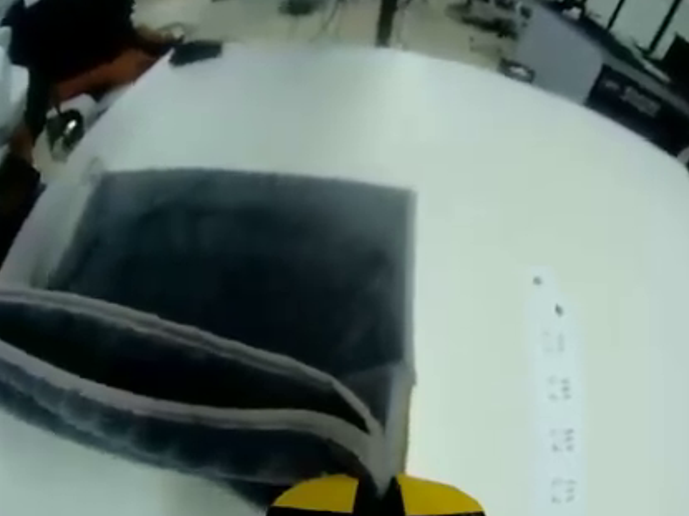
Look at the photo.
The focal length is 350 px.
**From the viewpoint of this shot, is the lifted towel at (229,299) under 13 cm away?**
no

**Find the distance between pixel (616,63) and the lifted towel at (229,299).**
216.8 cm

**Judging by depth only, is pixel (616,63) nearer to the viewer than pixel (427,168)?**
no

